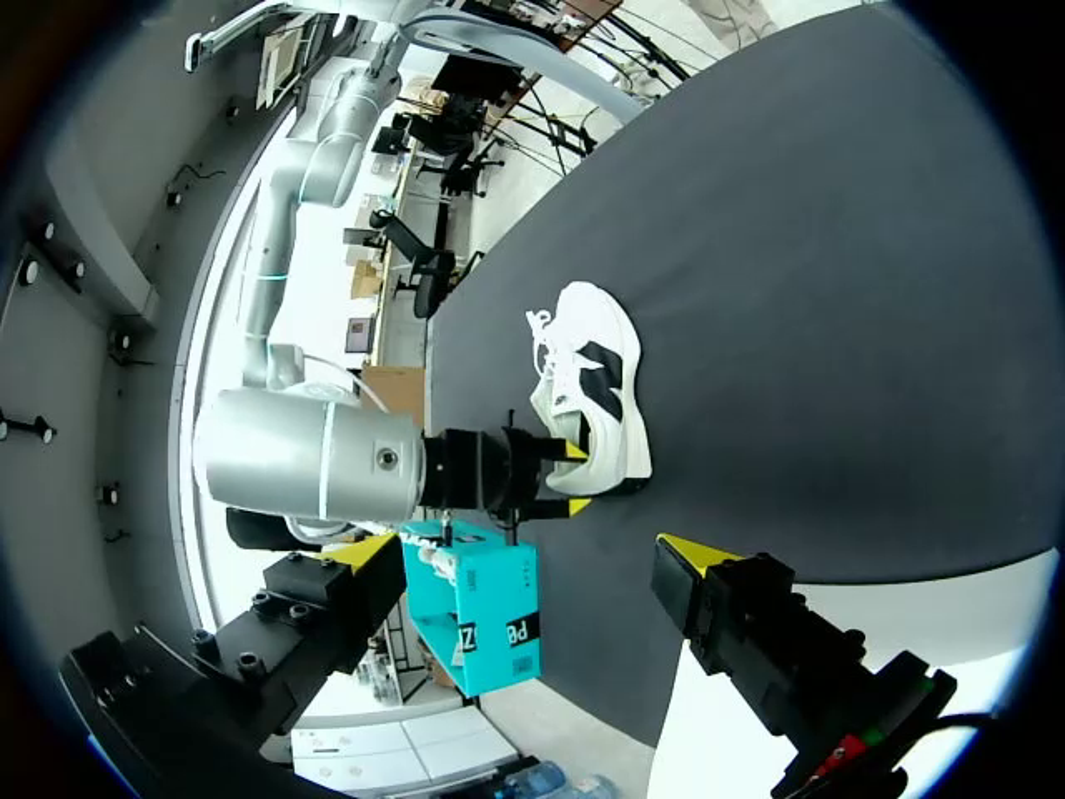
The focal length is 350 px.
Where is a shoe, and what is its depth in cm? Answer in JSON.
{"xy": [583, 400], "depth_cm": 38.7}
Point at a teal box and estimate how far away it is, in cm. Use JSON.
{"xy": [486, 615], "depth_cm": 51.4}
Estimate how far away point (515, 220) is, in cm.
238.1
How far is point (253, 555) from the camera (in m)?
2.33
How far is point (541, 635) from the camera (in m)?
0.56
